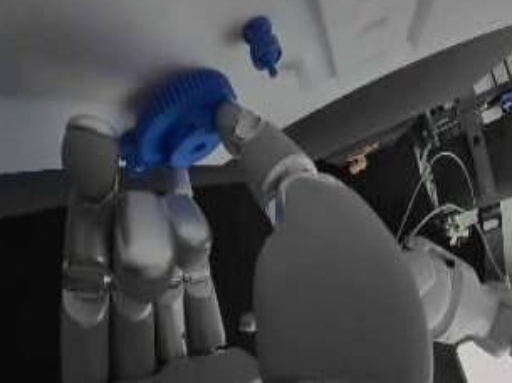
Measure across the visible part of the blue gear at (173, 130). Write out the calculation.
Real span ≈ 7.2 cm
Endpoints: (132, 173), (225, 79)
Apparent span = sqrt((225 - 132)^2 + (173 - 79)^2) = 132 px
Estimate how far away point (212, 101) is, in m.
0.108
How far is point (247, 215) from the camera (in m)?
1.160
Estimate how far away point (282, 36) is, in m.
0.097
